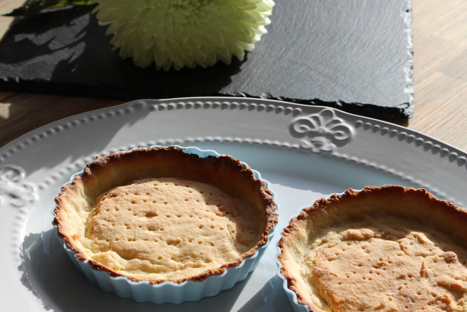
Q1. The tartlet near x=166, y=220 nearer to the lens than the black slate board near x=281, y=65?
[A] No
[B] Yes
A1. [B] Yes

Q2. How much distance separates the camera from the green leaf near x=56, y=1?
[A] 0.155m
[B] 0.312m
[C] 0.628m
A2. [C] 0.628m

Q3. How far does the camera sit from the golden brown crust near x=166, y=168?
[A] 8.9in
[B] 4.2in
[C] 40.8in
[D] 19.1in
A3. [D] 19.1in

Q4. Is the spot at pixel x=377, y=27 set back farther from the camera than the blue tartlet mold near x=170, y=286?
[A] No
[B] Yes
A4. [B] Yes

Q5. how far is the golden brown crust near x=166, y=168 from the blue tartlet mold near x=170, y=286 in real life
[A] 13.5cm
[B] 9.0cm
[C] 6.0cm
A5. [B] 9.0cm

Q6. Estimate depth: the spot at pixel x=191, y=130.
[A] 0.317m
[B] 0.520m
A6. [B] 0.520m

